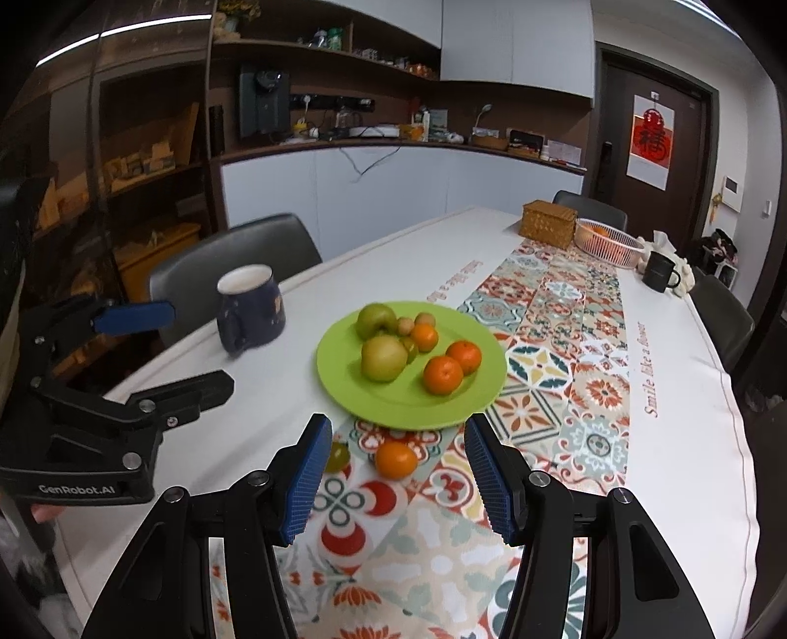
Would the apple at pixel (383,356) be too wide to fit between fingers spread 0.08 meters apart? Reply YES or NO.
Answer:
NO.
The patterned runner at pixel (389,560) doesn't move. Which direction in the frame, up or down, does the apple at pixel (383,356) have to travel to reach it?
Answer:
Down.
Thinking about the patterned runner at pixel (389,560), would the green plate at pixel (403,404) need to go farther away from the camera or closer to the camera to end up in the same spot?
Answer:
Closer.
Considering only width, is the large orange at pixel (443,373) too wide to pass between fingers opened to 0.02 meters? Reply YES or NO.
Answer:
YES.
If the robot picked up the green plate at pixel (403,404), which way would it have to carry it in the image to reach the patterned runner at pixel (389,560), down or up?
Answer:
Down.
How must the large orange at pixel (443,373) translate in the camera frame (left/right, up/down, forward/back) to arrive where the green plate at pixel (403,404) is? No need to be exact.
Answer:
Left by 0.04 meters, then down by 0.03 meters, then forward by 0.00 meters.
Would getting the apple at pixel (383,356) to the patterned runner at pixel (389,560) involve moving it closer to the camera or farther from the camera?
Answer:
Closer.
